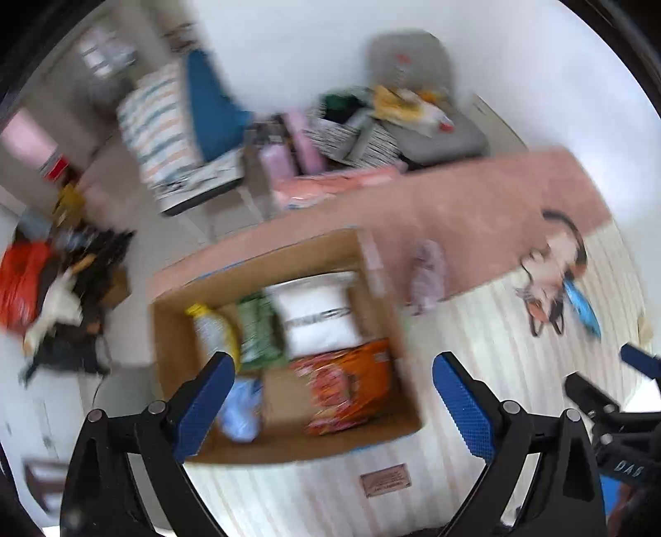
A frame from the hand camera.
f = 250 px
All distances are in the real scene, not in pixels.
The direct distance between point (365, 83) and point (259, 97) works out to 49.0 cm.
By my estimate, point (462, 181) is 45.2 cm from the camera.
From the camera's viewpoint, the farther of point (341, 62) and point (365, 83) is point (365, 83).
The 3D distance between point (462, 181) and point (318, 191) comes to 63.2 cm.
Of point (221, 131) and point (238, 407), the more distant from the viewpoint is point (221, 131).
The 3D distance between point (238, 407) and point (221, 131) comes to 98.5 cm.
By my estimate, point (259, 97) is 86.8 cm from the camera.
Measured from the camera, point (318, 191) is 97.1 cm away.
